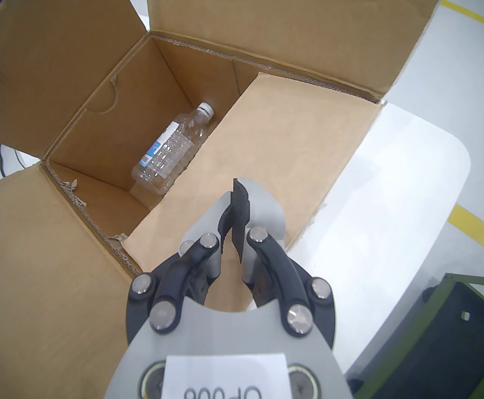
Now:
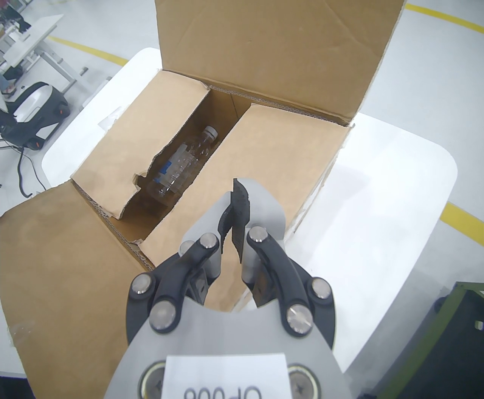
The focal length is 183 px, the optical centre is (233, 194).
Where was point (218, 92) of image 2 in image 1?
[216, 58]
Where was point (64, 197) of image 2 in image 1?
[32, 183]
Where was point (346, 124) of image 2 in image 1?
[377, 101]
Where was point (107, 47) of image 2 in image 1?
hidden
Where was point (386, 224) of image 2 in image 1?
[397, 218]
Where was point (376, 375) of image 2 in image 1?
[363, 360]
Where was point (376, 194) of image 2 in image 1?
[388, 185]
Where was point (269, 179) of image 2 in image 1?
[281, 165]
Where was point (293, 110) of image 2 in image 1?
[311, 82]
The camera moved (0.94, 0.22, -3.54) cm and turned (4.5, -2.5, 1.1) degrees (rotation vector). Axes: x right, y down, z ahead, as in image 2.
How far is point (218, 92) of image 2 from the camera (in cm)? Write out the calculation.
In image 1: (216, 58)
Lens distortion: too large to triangulate
Depth by eye: about 25.8 cm
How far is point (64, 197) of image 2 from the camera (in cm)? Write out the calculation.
In image 1: (32, 183)
Lens distortion: too large to triangulate
Depth by eye: about 24.5 cm
